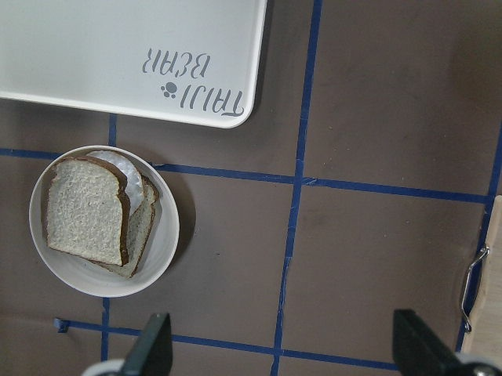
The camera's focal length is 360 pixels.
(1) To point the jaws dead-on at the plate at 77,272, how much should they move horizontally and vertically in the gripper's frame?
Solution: Move 25.1 cm left and 9.3 cm down.
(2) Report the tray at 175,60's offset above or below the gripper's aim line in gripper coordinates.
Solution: Move 18.2 cm up.
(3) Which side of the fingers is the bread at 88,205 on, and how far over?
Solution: It comes to 21.4 cm left.
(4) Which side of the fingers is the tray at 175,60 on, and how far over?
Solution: It comes to 10.9 cm left.
